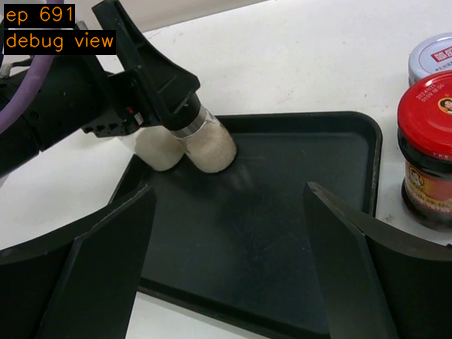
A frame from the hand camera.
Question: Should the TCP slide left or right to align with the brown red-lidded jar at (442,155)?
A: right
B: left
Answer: A

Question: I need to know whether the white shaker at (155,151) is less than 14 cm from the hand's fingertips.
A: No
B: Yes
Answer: A

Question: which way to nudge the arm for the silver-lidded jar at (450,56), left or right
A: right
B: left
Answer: A

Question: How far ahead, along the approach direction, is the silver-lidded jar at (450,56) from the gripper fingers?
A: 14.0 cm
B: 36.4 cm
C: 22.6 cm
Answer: A

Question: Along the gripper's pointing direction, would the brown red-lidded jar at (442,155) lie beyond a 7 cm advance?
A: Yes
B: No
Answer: B

